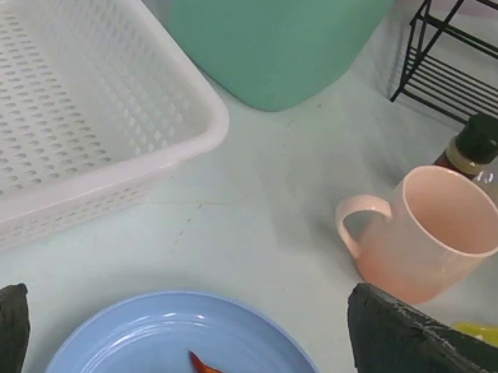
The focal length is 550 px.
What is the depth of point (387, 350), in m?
0.12
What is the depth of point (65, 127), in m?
0.48
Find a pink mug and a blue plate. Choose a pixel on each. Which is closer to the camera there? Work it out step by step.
Pink mug: pixel (413, 239), depth ≈ 40.5 cm
Blue plate: pixel (120, 364), depth ≈ 36.6 cm
Depths: 36.6 < 40.5
Answer: blue plate
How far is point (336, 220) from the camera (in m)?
0.43
